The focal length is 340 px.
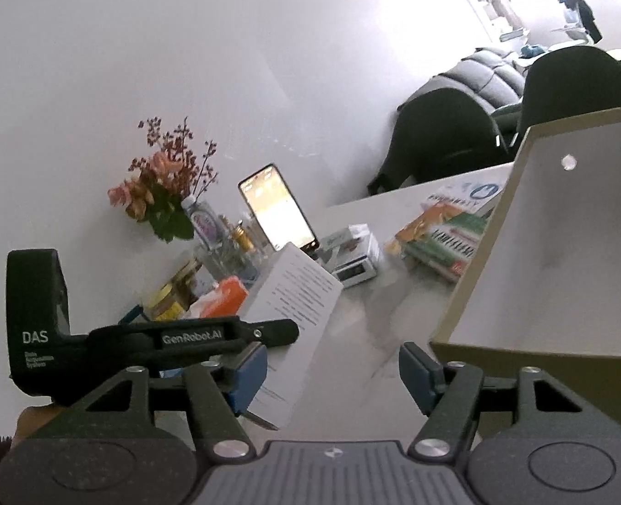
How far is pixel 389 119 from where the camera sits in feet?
4.634

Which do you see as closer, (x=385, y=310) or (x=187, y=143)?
(x=385, y=310)

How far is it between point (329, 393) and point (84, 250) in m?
0.632

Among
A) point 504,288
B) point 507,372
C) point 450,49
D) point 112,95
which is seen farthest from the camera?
point 450,49

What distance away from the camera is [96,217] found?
66.9 cm

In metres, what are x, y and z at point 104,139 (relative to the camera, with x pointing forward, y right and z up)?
(0.686, -0.495, 0.273)

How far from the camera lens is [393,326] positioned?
362 mm

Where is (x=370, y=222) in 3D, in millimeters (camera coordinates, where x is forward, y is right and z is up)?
(640, 112, 57)

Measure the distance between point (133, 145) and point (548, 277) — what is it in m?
0.855

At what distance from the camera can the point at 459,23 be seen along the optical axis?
2.251 m

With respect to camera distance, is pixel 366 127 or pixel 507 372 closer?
pixel 507 372

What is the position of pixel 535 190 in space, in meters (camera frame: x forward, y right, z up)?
(0.273, 0.212, 0.062)

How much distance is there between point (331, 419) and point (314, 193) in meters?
0.882

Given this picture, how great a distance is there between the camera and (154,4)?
0.760m

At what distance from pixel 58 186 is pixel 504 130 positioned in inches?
52.83

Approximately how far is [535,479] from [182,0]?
1.236 metres

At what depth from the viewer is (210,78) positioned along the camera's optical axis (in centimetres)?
89.1

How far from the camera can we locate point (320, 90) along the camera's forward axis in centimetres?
116.8

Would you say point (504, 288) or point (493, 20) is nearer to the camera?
point (504, 288)

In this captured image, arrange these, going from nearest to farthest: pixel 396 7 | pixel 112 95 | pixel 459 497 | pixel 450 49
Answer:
pixel 459 497
pixel 112 95
pixel 396 7
pixel 450 49

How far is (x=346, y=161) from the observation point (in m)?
1.215

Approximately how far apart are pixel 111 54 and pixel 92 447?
984 millimetres

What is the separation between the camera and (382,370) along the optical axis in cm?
31.6
